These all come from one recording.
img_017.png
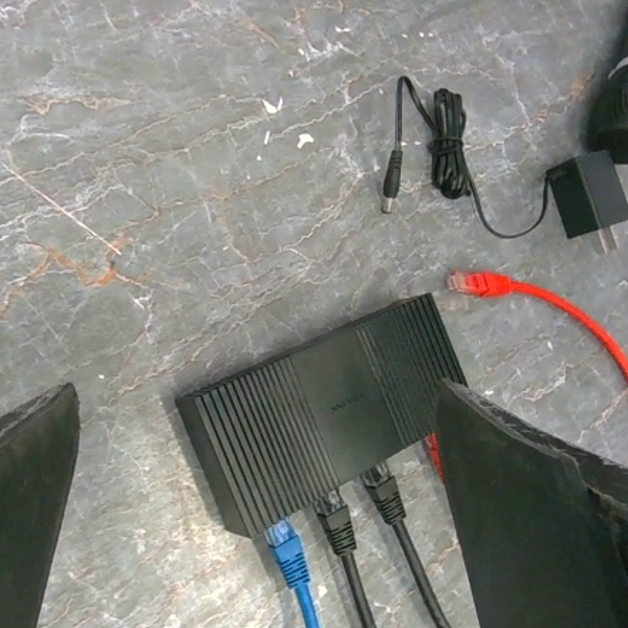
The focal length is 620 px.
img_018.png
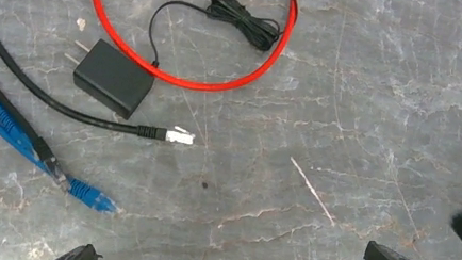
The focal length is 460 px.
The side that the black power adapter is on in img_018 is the left.
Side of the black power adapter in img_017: right.
